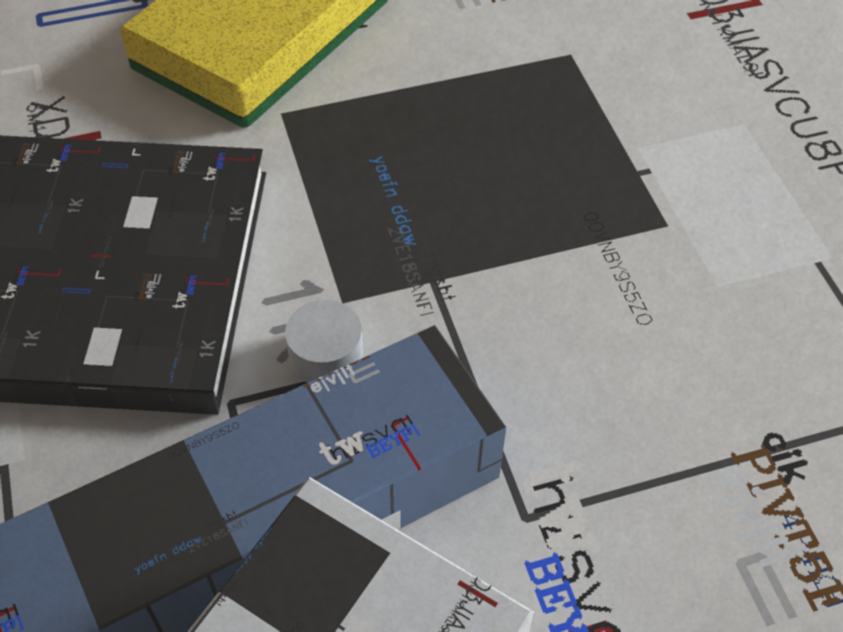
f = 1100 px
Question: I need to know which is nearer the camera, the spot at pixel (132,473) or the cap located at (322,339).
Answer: spot at pixel (132,473)

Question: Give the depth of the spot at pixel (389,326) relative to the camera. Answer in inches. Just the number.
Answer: 16.9

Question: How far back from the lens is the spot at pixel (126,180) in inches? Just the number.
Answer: 17.8

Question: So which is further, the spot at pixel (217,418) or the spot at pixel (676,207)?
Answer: spot at pixel (676,207)

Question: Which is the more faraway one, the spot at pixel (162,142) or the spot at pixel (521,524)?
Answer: spot at pixel (162,142)

